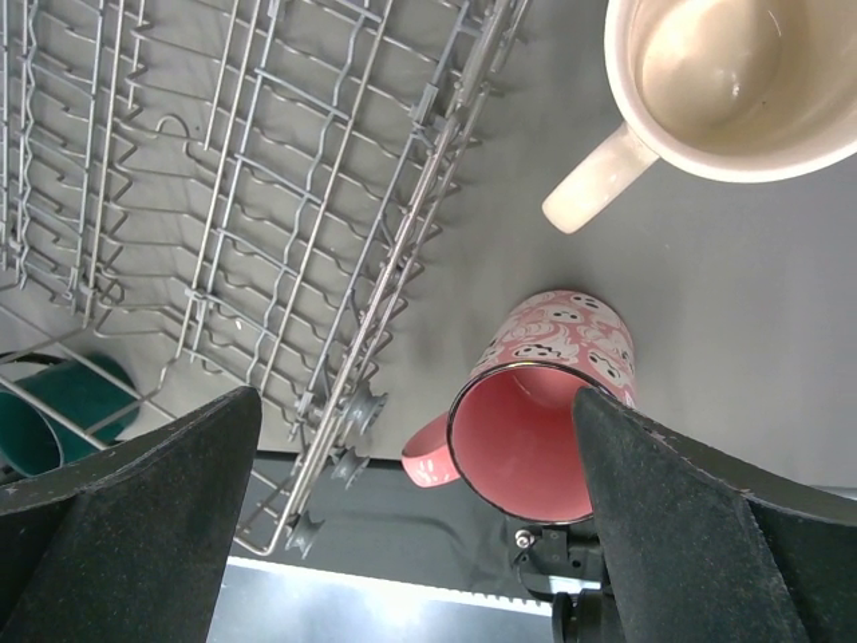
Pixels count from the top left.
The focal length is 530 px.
how much further forward from the jaw tips to the plain cream mug @ (710, 67)
A: 276 mm B: 188 mm
B
How much space is there between your fingertips and the pink mug @ (569, 342)?
A: 176 mm B: 260 mm C: 120 mm D: 81 mm
C
The plain cream mug @ (710, 67) sideways from the fingers: how far?
A: 147 mm left B: 147 mm right
B
